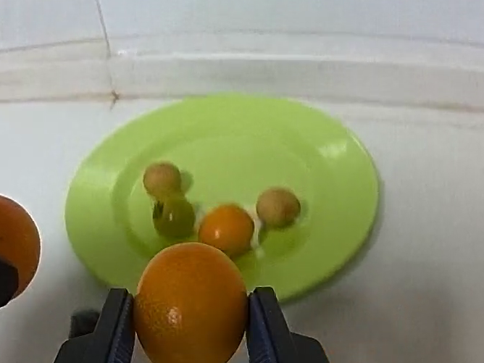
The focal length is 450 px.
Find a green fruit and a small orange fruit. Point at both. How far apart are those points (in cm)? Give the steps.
Green fruit: at (173, 217), depth ≈ 27.1 cm
Small orange fruit: at (189, 295), depth ≈ 10.5 cm
Difference across the image ≈ 1.1 cm
Depth difference = 27.1 − 10.5 = 16.6 cm
Distance = √(difference across the image² + depth difference²) = √(1.1² + 16.6²) = 16.6 cm
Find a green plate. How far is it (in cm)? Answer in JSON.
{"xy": [233, 148], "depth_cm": 34.6}
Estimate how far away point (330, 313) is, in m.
0.231
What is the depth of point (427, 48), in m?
0.340
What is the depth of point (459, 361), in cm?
19.0
